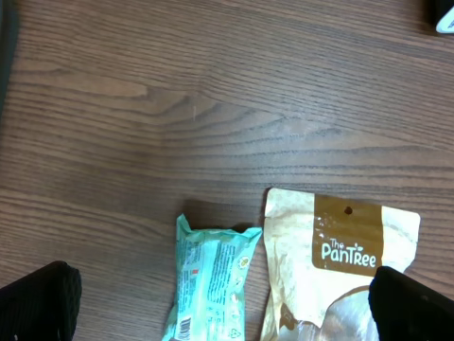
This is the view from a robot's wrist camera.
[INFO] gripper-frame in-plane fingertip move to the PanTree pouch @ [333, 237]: Right: 10 cm, down: 10 cm
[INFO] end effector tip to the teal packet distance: 18 cm
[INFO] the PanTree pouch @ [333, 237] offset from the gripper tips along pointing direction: 15 cm
